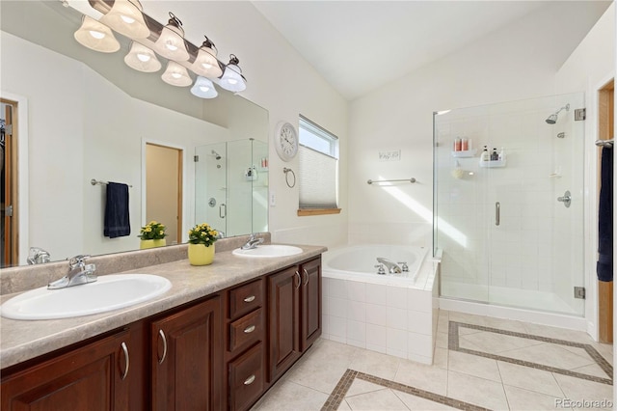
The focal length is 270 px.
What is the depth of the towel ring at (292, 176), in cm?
262.7
